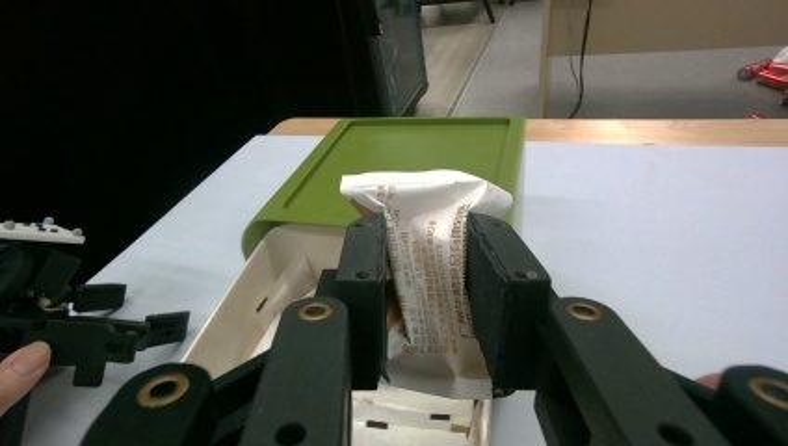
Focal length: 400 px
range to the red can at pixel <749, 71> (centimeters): 169.5
